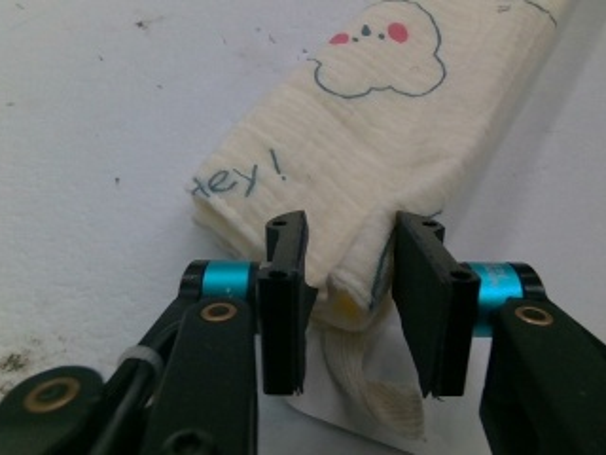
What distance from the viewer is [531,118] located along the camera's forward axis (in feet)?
0.544

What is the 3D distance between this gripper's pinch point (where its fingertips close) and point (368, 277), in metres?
0.020

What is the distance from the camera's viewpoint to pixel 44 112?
0.154m

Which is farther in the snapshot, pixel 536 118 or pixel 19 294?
pixel 536 118

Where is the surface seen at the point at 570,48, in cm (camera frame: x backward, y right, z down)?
(-19.2, 12.8, -8.6)

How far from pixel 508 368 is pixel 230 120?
0.127 meters

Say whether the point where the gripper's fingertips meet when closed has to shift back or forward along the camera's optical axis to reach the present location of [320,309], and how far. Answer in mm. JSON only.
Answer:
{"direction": "back", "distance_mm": 17}

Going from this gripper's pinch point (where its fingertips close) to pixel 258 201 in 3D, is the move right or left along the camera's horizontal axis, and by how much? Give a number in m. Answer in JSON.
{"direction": "left", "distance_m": 0.023}

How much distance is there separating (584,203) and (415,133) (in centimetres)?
6.9

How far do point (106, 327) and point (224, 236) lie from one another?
43 mm

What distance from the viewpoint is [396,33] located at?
0.156m

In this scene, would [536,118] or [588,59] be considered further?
[588,59]

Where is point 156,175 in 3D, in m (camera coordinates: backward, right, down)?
(-0.142, -0.050, -0.018)

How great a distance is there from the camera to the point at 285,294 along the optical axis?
0.072 metres

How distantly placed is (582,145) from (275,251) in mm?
145

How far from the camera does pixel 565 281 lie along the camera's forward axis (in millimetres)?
128

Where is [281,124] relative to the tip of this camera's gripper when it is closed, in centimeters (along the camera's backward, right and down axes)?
(-0.9, -1.8, -3.8)

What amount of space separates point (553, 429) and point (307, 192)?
0.075 metres

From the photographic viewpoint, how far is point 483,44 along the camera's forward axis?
0.162 m

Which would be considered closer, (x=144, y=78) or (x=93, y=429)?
(x=93, y=429)

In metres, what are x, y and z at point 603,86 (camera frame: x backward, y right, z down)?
(-0.179, 0.133, -0.063)

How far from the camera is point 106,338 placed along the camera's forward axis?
112mm

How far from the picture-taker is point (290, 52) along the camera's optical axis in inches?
7.10

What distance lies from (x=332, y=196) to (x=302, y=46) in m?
0.103

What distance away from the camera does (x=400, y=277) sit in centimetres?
9.4

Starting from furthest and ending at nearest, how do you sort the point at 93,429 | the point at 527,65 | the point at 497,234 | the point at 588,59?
the point at 588,59, the point at 527,65, the point at 497,234, the point at 93,429

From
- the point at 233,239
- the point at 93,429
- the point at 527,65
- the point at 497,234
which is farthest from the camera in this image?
the point at 527,65
